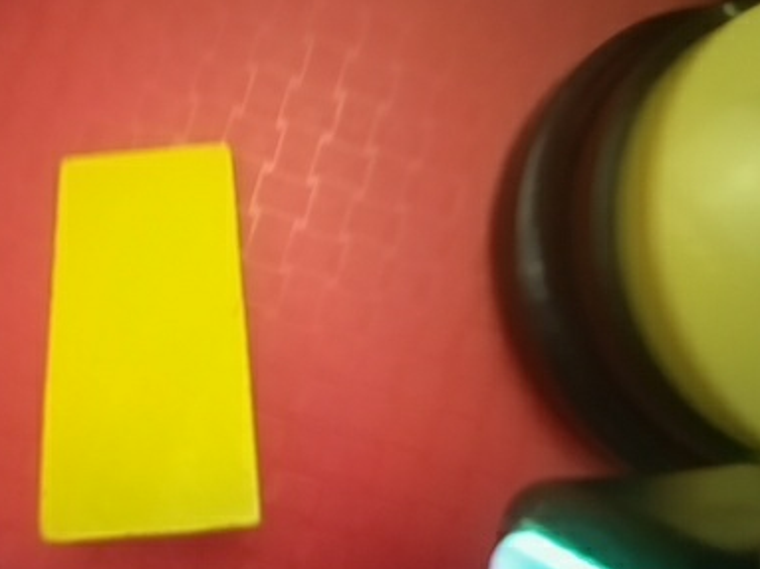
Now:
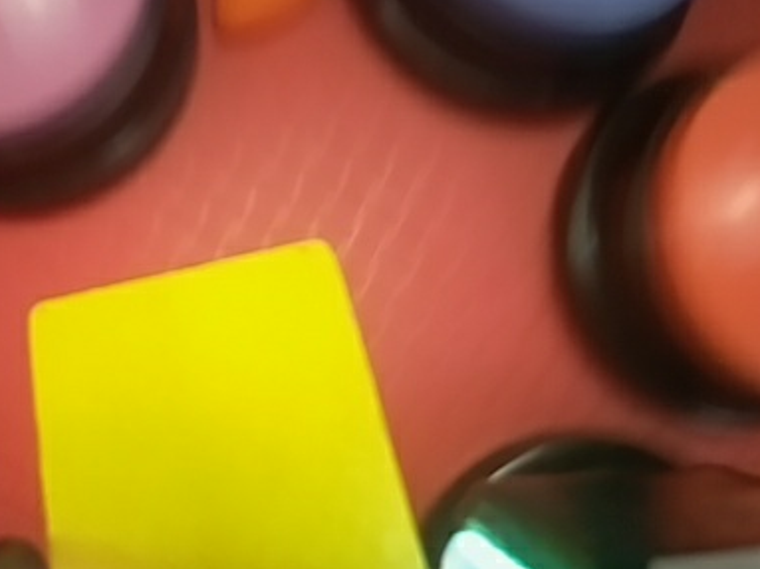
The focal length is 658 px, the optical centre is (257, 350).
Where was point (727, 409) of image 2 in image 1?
out of view
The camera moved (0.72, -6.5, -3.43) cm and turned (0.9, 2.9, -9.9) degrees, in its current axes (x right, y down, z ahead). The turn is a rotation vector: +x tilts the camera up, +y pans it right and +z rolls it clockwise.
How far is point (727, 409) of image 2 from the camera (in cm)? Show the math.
In image 1: out of view, so can't triangulate
Depth ≈ 14.4 cm
